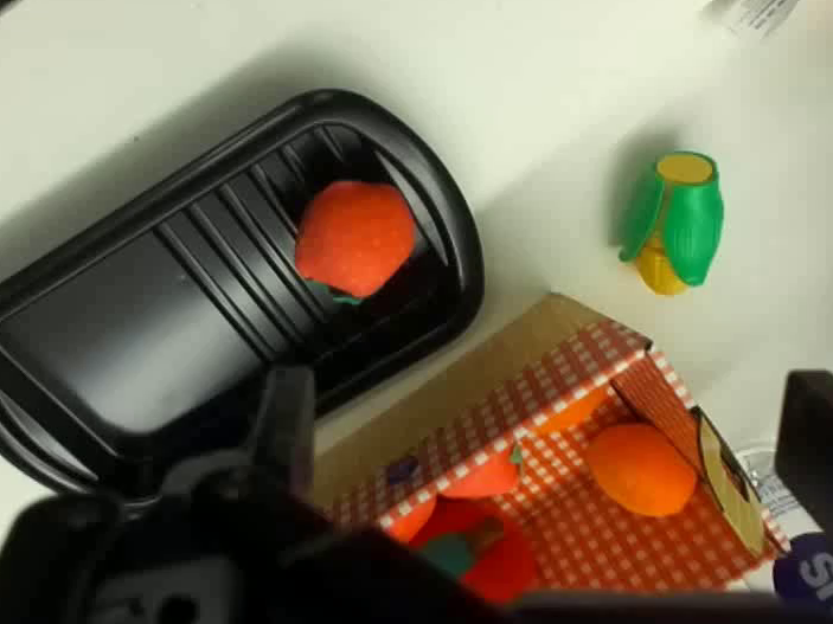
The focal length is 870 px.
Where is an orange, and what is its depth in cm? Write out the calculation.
Pixel: (641, 473)
Endpoints: (603, 431), (677, 511)
Apparent size = sqrt((677 - 603)^2 + (511 - 431)^2) = 109 px
Actual size: about 5.8 cm
Depth = focal length * actual size / apparent size = 870 * 5.8 / 109 = 46.3 cm
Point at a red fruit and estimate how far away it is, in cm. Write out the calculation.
Pixel: (357, 222)
Endpoints: (305, 215), (409, 255)
Apparent size = sqrt((409 - 305)^2 + (255 - 215)^2) = 111 px
Actual size: about 5.1 cm
Depth = focal length * actual size / apparent size = 870 * 5.1 / 111 = 40.0 cm
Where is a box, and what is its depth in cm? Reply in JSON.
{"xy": [568, 375], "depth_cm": 39.2}
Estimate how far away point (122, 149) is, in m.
0.39
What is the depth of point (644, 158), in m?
0.44
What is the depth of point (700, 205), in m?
0.41
